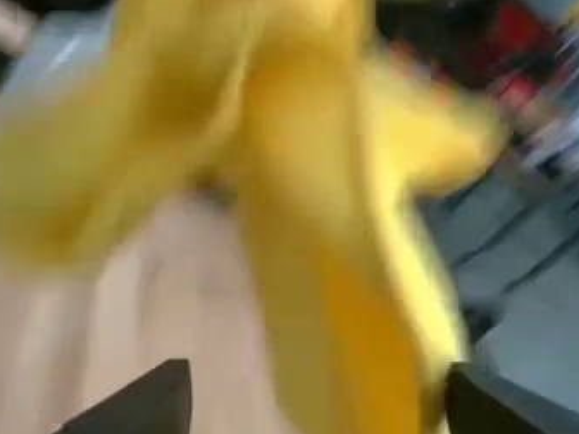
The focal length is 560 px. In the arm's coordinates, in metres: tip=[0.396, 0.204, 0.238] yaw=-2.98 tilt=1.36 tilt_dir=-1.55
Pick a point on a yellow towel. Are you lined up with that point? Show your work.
Yellow towel: at (243, 88)
Spot straight below the gripper: (324, 375)
Gap right in the picture ≈ -0.038 m
Gap up in the picture ≈ 0.027 m
Picture right, in the arm's axes = (cos(yaw), sin(yaw)) = (cos(-2.98), sin(-2.98)) = (-0.987, -0.161)
Picture up, in the arm's axes = (-sin(yaw), cos(yaw)) = (0.161, -0.987)
Move = gap right × picture right + gap up × picture up = -0.038 × (-0.987, -0.161) + 0.027 × (0.161, -0.987) = (0.042, -0.021) m
Target = tip + move = (0.396, 0.204) + (0.042, -0.021) = (0.438, 0.183) m
Distance to move = √(0.042² + (-0.021)²) = 0.047 m
Lined up (within 0.02 m)? 0.047 ≥ 0.02, so no
